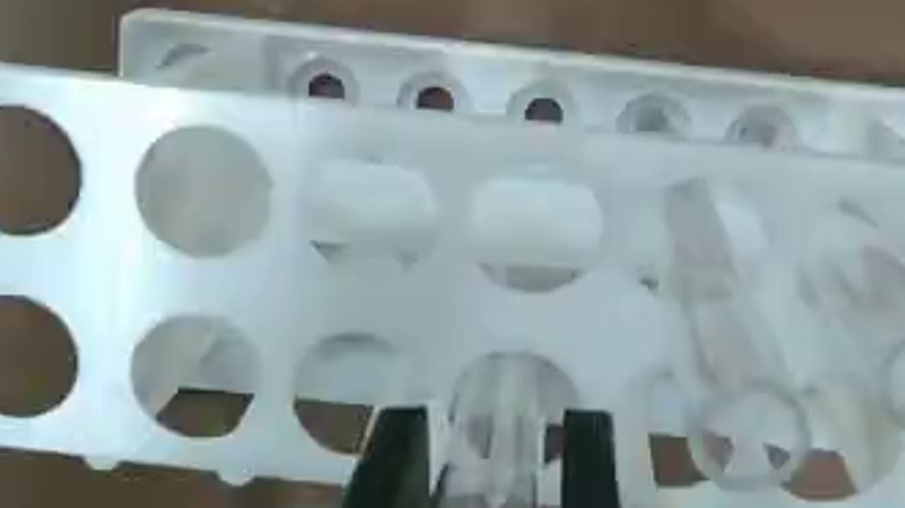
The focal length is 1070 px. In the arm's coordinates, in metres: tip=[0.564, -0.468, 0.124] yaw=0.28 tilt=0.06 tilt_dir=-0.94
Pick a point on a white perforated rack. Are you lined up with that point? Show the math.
White perforated rack: at (553, 277)
Spot straight below the gripper: (498, 467)
Error right in the picture ≈ 0.009 m
Error up in the picture ≈ 0.019 m
Picture right, in the arm's axes = (cos(yaw), sin(yaw)) = (cos(0.28), sin(0.28)) = (0.961, 0.276)
Picture up, in the arm's axes = (-sin(yaw), cos(yaw)) = (-0.276, 0.961)
Move = error right * picture right + error up * picture up = 0.009 * (0.961, 0.276) + 0.019 * (-0.276, 0.961) = (0.003, 0.021) m
Goal = tip + move = (0.564, -0.468) + (0.003, 0.021) = (0.567, -0.447) m
Length of the move = sqrt(0.003^2 + 0.021^2) = 0.021 m
Lined up (within 0.02 m)? 0.021 >= 0.02, so no
